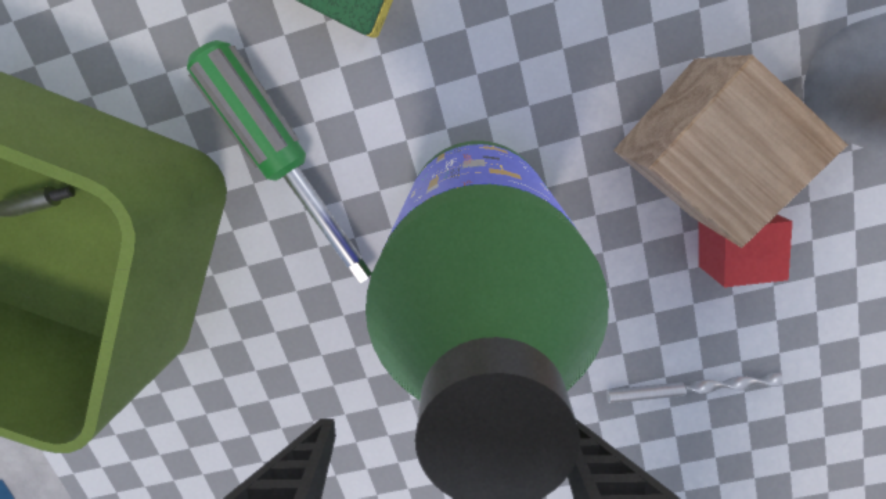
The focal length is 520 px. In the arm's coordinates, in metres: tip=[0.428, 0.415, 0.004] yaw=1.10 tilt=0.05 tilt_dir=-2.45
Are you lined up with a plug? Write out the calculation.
Plug: at (35, 200)
Spot straight below the gripper: (445, 419)
Gap right in the image: about -0.205 m
Gap up in the image: about 0.022 m
Image right, in the arm's axes = (cos(yaw), sin(yaw)) = (cos(1.10), sin(1.10)) = (0.454, 0.891)
Image up, in the arm's axes = (-sin(yaw), cos(yaw)) = (-0.891, 0.454)
Move = gap right * image right + gap up * image up = -0.205 * (0.454, 0.891) + 0.022 * (-0.891, 0.454) = (-0.113, -0.173) m
Goal = tip + move = (0.428, 0.415) + (-0.113, -0.173) = (0.315, 0.242) m
Distance to move = sqrt((-0.113)^2 + (-0.173)^2) = 0.207 m
Lined up (within 0.02 m)? 0.207 >= 0.02, so no
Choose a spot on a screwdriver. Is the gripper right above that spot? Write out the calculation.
Screwdriver: at (265, 135)
Spot straight below the gripper: (445, 419)
Gap right in the image: about -0.084 m
Gap up in the image: about 0.053 m
Image right, in the arm's axes = (cos(yaw), sin(yaw)) = (cos(1.10), sin(1.10)) = (0.454, 0.891)
Image up, in the arm's axes = (-sin(yaw), cos(yaw)) = (-0.891, 0.454)
Move = gap right * image right + gap up * image up = -0.084 * (0.454, 0.891) + 0.053 * (-0.891, 0.454) = (-0.085, -0.051) m
Goal = tip + move = (0.428, 0.415) + (-0.085, -0.051) = (0.343, 0.364) m
Distance to move = sqrt((-0.085)^2 + (-0.051)^2) = 0.099 m
Lined up (within 0.02 m)? 0.099 >= 0.02, so no
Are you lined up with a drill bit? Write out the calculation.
Drill bit: at (694, 387)
Spot straight below the gripper: (445, 419)
Gap right in the image: about 0.129 m
Gap up in the image: about -0.086 m (measured in the arm's xy plane; from this camera angle, the point appears above the landing spot)
Image right, in the arm's axes = (cos(yaw), sin(yaw)) = (cos(1.10), sin(1.10)) = (0.454, 0.891)
Image up, in the arm's axes = (-sin(yaw), cos(yaw)) = (-0.891, 0.454)
Move = gap right * image right + gap up * image up = 0.129 * (0.454, 0.891) + (-0.086) * (-0.891, 0.454) = (0.135, 0.076) m
Goal = tip + move = (0.428, 0.415) + (0.135, 0.076) = (0.563, 0.491) m
Distance to move = sqrt(0.135^2 + 0.076^2) = 0.155 m
Lined up (within 0.02 m)? 0.155 >= 0.02, so no
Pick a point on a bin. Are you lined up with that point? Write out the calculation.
Bin: at (82, 258)
Spot straight below the gripper: (445, 419)
Gap right in the image: about -0.197 m
Gap up in the image: about -0.012 m (measured in the arm's xy plane; from this camera angle, the point appears above the landing spot)
Image right, in the arm's axes = (cos(yaw), sin(yaw)) = (cos(1.10), sin(1.10)) = (0.454, 0.891)
Image up, in the arm's axes = (-sin(yaw), cos(yaw)) = (-0.891, 0.454)
Move = gap right * image right + gap up * image up = -0.197 * (0.454, 0.891) + (-0.012) * (-0.891, 0.454) = (-0.079, -0.181) m
Goal = tip + move = (0.428, 0.415) + (-0.079, -0.181) = (0.349, 0.234) m
Distance to move = sqrt((-0.079)^2 + (-0.181)^2) = 0.197 m
Lined up (within 0.02 m)? 0.197 >= 0.02, so no
